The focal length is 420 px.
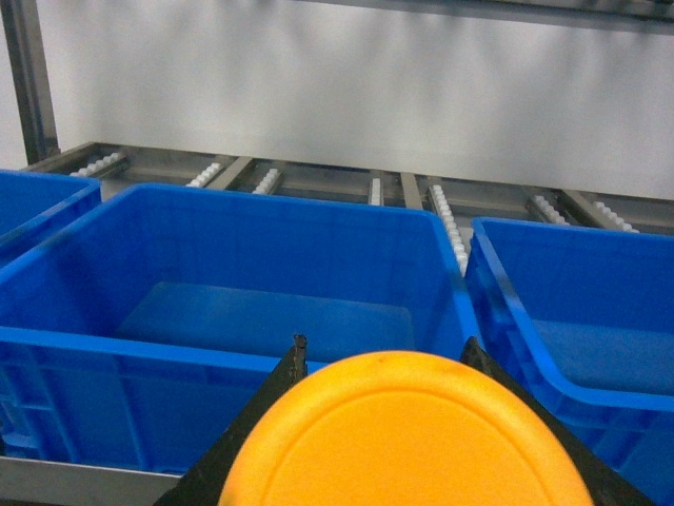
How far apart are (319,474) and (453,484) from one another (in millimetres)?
22

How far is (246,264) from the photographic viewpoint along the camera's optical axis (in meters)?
0.625

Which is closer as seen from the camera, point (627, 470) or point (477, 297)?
point (627, 470)

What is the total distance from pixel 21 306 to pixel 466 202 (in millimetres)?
1016

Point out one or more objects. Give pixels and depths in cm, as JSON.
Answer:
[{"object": "yellow button", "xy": [405, 433], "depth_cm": 7.2}]

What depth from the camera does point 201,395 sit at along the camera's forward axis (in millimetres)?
322

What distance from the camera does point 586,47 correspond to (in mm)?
1029

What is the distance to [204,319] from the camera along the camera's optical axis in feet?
1.929

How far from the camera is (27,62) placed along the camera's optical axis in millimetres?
958

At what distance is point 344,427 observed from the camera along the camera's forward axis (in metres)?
0.073

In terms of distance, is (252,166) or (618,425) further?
(252,166)

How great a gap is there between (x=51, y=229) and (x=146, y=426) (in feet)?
0.945

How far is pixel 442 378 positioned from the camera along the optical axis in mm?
77

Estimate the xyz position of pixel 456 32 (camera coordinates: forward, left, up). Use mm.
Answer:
(1031, -273, 565)

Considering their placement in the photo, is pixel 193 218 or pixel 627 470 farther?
pixel 193 218

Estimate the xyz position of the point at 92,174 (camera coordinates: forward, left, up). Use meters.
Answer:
(1.038, 0.616, 0.220)

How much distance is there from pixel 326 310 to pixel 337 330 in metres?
0.044

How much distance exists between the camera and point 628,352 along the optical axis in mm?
606
